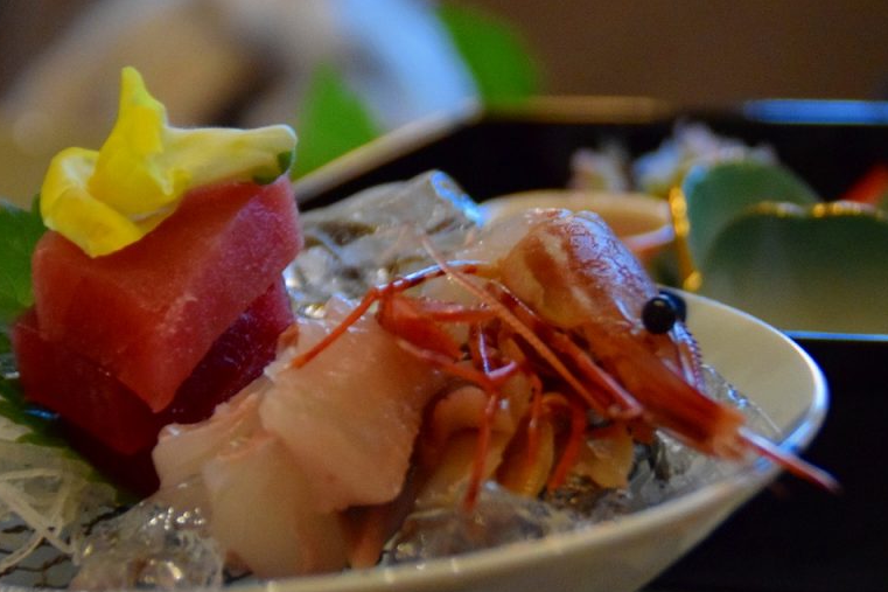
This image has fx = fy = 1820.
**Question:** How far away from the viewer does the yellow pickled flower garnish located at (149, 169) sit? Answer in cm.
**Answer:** 28.0 cm

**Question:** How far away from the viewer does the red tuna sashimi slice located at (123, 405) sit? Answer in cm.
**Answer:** 28.1 cm

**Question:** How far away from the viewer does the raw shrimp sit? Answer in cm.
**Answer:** 27.3 cm

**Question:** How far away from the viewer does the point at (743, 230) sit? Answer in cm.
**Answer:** 36.2 cm

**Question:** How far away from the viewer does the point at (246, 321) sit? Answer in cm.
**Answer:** 29.2 cm

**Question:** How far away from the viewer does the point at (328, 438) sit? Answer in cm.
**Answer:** 26.0 cm

